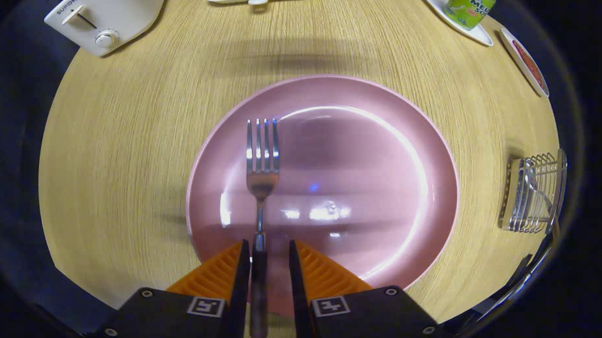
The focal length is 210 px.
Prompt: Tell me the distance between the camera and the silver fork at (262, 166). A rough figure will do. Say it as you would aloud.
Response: one hundred forty-nine millimetres

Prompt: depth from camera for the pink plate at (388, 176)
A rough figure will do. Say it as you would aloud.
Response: one hundred sixty-six millimetres

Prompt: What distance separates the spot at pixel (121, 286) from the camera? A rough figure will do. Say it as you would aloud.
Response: one hundred fifty millimetres

